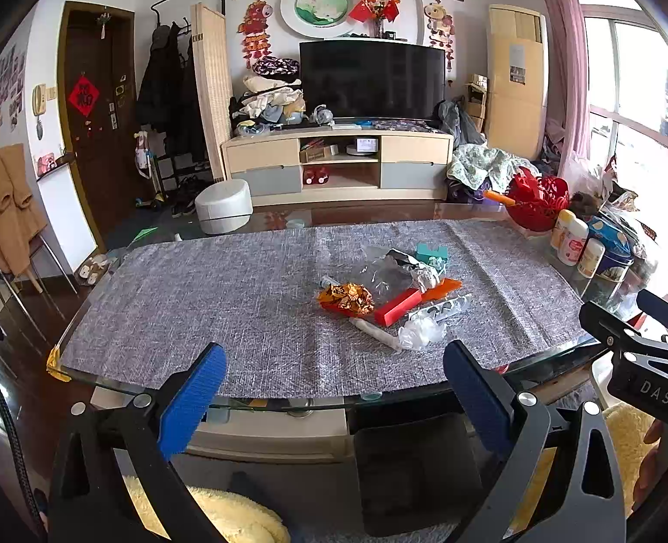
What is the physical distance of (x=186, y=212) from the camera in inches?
66.68

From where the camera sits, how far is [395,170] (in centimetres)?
157.8

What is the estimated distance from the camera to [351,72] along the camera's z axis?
1509mm

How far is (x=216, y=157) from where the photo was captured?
4.701 ft

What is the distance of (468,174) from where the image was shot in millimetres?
1482

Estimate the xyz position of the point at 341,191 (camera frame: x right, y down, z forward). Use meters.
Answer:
(0.049, -0.513, 1.661)

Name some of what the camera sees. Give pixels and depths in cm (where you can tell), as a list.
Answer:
- white stool (224, 205): 124.1 cm
- TV stand (337, 164)
- teal box (432, 252): 46.3 cm
- red box (398, 307): 35.7 cm
- white paper roll (375, 332): 34.1 cm
- crumpled clear bag (421, 332)

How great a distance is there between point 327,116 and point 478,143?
3.503 feet

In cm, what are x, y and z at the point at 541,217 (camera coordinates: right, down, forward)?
(51.7, -13.3, 50.6)

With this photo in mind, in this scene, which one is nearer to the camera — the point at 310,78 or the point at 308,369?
the point at 308,369

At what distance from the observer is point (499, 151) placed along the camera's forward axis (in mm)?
1451

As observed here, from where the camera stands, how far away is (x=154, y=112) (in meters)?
1.456

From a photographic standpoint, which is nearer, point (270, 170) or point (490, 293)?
point (490, 293)

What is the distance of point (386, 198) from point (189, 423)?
174.3cm

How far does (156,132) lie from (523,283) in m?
2.469

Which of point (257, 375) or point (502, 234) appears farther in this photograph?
point (502, 234)

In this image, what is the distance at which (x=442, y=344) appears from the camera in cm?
32.6

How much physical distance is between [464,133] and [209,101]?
1.684 m
